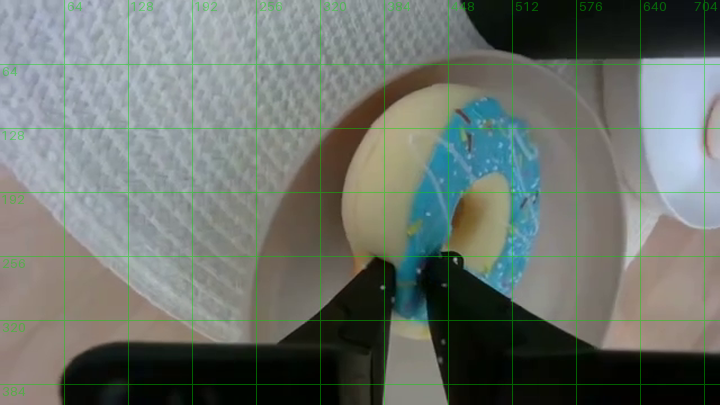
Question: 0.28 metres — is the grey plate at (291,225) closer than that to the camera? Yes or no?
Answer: Yes.

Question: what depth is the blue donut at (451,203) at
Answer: Roughly 0.103 metres.

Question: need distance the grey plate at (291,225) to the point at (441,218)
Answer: Roughly 0.046 metres.

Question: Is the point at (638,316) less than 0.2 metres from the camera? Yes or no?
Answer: No.

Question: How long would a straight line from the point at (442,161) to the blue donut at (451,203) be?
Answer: Roughly 0.012 metres.

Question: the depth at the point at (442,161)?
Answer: Roughly 0.099 metres.

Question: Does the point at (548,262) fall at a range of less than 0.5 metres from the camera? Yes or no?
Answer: Yes.

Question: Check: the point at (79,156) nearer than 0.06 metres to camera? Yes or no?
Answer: No.

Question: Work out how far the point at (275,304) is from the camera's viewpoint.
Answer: Roughly 0.116 metres.

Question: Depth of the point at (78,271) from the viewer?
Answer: Roughly 0.100 metres.

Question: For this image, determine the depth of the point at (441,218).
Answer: Roughly 0.101 metres.

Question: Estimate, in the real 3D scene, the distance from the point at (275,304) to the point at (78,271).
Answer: Roughly 0.055 metres.

